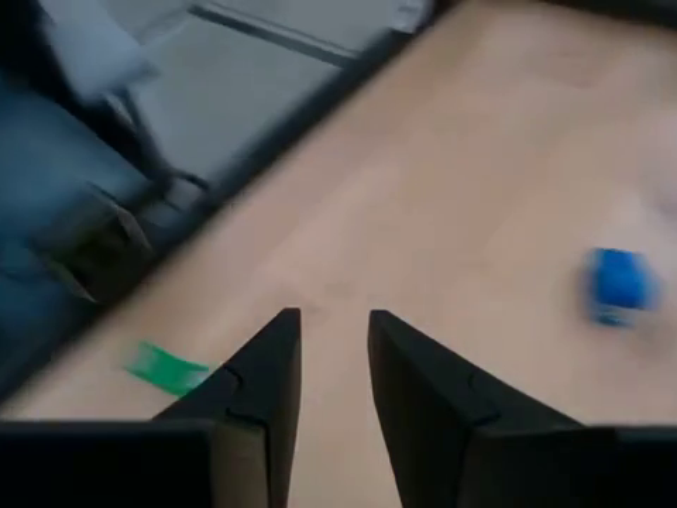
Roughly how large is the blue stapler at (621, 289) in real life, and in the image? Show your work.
Real size ≈ 3.9 cm
Edges: (621, 250), (621, 326)
Size in pixels = 326 - 250 = 76 px
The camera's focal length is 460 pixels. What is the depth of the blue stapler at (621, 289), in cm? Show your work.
Depth = focal length · real size / size in pixels = 460 · 3.9 / 76 = 23.6 cm
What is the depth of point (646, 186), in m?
0.282
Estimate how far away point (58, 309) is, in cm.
25.3
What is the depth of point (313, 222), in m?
0.281
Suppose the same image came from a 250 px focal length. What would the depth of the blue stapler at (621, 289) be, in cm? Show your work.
Depth = focal length · real size / size in pixels = 250 · 3.9 / 76 = 12.8 cm
